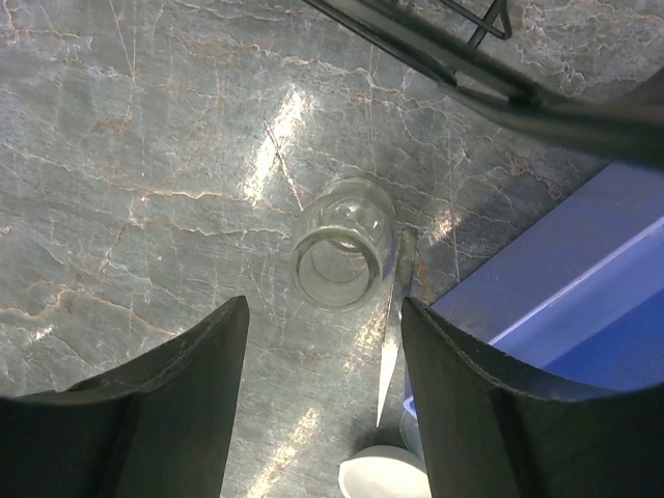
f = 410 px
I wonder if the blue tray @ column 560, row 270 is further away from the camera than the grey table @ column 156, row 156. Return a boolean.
False
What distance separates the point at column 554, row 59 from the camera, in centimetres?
18.5 cm.
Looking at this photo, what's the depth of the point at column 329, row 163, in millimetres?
215 mm.
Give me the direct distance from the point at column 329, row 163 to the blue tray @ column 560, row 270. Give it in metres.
0.120 m.
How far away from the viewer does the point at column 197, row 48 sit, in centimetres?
20.6 cm.
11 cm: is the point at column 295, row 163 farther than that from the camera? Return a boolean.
True
